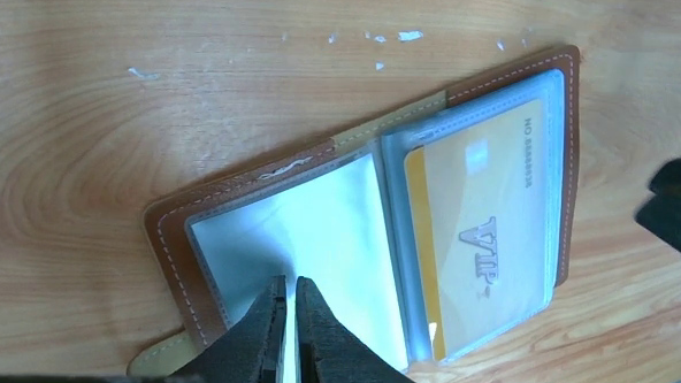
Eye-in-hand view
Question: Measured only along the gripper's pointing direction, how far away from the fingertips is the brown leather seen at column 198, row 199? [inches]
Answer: 0.4 in

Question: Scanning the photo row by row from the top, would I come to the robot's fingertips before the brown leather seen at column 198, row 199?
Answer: no

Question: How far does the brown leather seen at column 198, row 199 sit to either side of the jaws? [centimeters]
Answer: left by 2.5 cm

